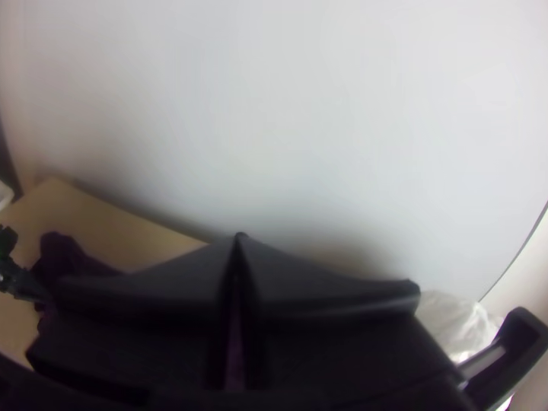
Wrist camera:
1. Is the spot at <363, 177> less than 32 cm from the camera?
nope
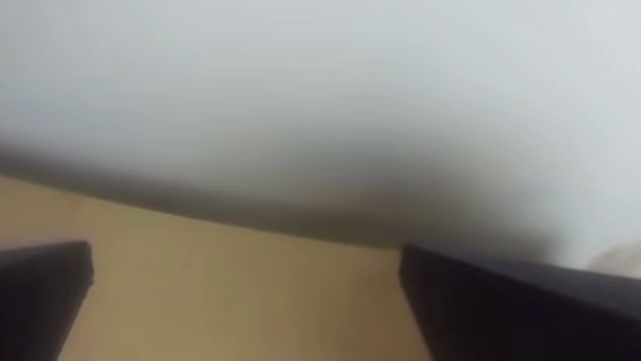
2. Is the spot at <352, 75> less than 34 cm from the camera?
nope
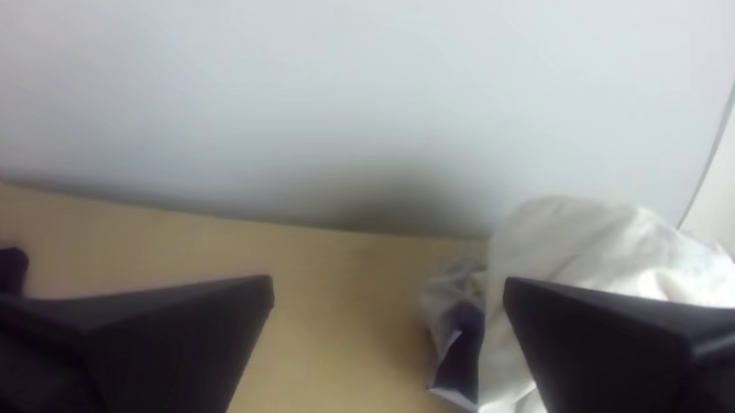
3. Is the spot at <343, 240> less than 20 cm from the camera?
nope
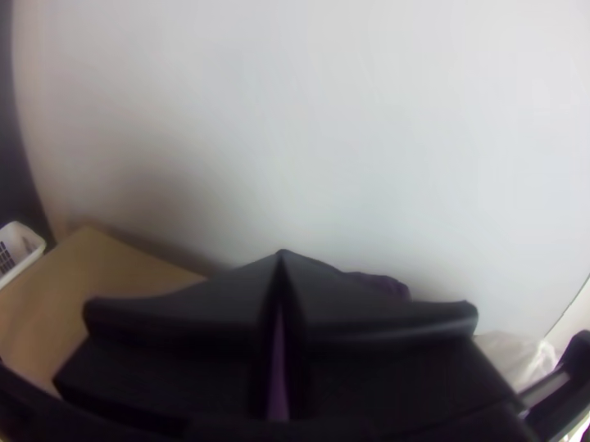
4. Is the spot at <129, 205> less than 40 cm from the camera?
nope
